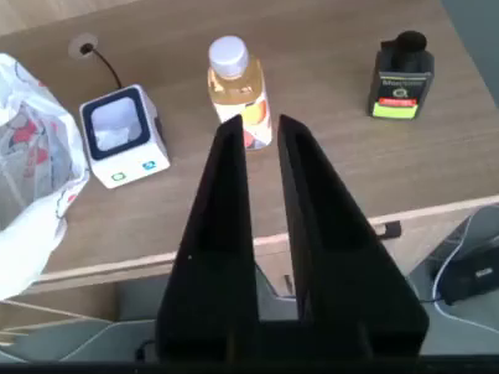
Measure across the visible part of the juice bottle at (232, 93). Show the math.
Real span ≈ 6.4 cm
Opposite edges: (210, 97), (265, 88)
Apparent span = √((265 - 210)² + (97 - 88)²) = 56 px
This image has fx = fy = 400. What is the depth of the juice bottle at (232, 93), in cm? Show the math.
Distance from the camera = focal length · real span / apparent span = 400 · 6.4 / 56 = 45.7 cm
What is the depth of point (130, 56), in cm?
71.3
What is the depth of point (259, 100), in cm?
46.7
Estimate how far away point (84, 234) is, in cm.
55.4
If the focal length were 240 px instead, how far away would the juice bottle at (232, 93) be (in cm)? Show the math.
Distance from the camera = focal length · real span / apparent span = 240 · 6.4 / 56 = 27.4 cm
